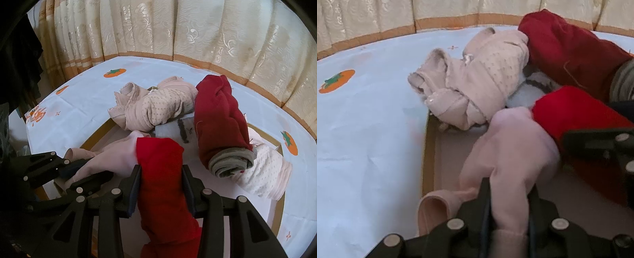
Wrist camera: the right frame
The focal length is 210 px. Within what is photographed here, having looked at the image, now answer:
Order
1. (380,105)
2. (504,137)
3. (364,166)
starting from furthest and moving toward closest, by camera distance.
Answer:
(380,105) → (364,166) → (504,137)

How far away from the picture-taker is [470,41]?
215 millimetres

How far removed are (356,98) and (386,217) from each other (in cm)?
20.0

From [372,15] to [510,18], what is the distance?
36.2 centimetres

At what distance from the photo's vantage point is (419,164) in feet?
0.56

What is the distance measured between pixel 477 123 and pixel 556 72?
95 millimetres

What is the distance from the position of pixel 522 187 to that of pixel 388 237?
64 mm

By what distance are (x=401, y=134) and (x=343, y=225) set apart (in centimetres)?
10.5

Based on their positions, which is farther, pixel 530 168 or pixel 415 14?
pixel 415 14

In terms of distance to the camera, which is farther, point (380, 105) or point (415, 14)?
point (415, 14)

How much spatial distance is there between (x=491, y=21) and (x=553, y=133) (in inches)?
18.01

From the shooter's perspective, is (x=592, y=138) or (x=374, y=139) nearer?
(x=592, y=138)

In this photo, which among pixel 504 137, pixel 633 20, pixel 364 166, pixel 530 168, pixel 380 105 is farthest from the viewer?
pixel 633 20

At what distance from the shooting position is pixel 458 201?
0.10 metres

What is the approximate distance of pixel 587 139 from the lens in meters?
0.10

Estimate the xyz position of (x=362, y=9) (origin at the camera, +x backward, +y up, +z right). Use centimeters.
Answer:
(-41.5, 29.9, -30.4)

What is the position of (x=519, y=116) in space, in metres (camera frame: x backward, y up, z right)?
(-0.136, 0.009, 0.029)

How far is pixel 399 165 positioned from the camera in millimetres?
170

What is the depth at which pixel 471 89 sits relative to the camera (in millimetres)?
162

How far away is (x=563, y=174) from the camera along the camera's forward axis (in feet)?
0.49

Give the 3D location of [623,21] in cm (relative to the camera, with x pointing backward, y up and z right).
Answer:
(-45.9, 34.0, 44.2)

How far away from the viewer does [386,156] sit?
7.06 inches

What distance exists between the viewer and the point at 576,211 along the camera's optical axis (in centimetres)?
12.4
